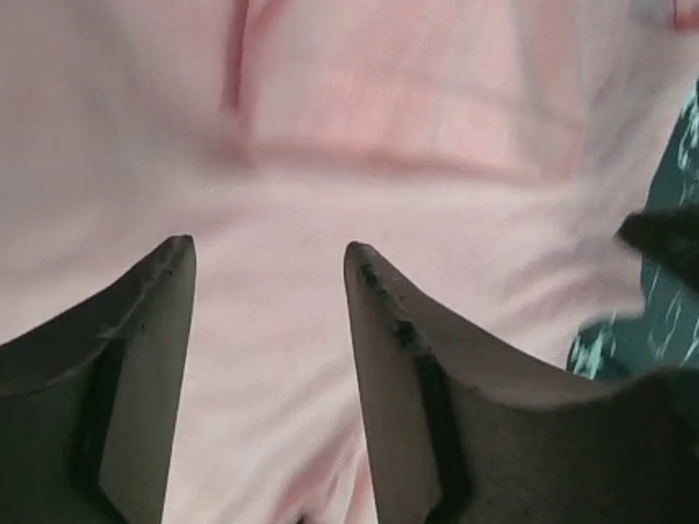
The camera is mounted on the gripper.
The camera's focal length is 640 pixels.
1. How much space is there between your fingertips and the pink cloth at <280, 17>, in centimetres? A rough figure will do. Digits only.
6
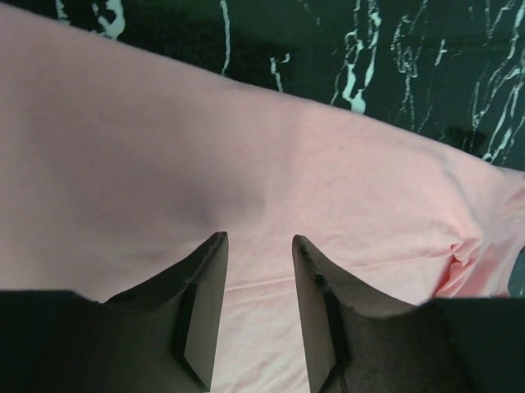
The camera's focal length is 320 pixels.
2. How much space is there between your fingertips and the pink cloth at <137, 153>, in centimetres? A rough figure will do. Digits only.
7
